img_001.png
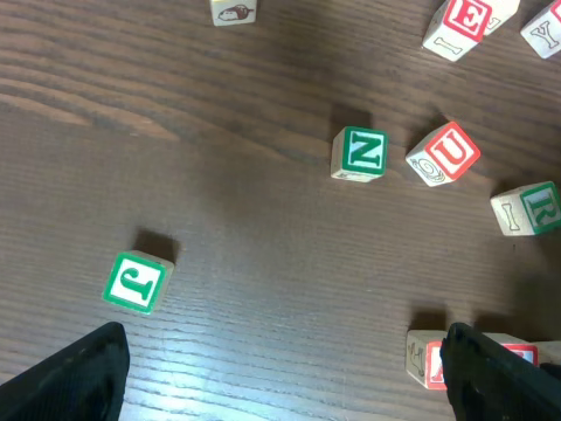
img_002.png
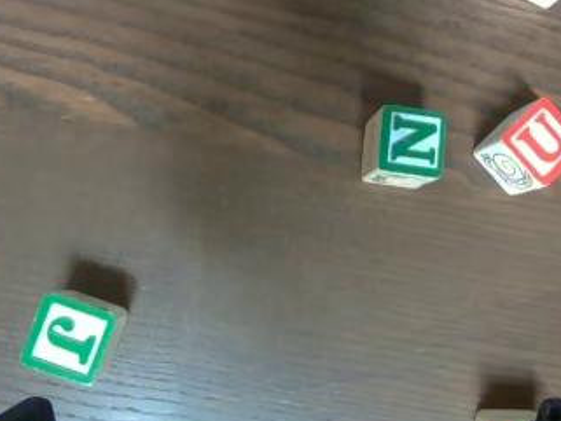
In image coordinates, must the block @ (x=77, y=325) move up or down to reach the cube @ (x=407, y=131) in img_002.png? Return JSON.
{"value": "up"}

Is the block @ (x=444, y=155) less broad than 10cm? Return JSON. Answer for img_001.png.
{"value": true}

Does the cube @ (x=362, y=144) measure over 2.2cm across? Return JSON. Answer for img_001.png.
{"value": true}

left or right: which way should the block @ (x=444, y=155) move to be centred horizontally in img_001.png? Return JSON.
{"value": "left"}

